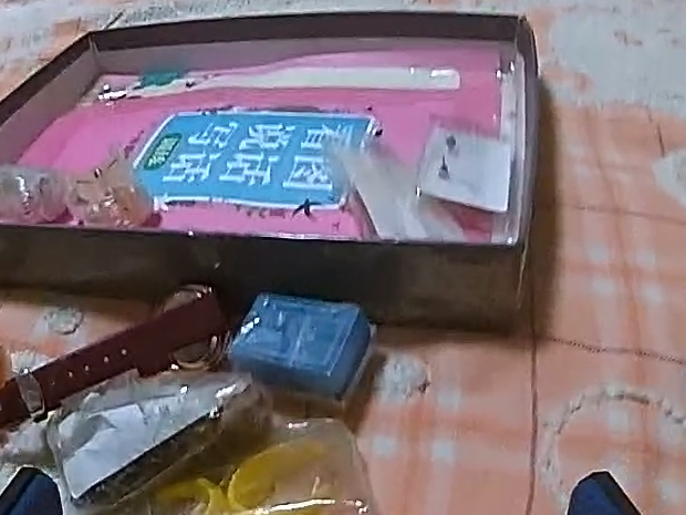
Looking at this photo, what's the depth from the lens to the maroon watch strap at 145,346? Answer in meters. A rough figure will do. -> Estimated at 0.23 meters.
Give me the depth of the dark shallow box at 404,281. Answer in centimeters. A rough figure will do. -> 23 centimeters.
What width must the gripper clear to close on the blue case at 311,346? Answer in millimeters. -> Maybe 32 millimeters.
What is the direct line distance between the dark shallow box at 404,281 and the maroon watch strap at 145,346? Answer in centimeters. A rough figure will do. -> Straight line: 9 centimeters.
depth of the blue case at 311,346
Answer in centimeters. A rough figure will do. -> About 22 centimeters from the camera.
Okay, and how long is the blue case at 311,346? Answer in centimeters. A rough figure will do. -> 4 centimeters.
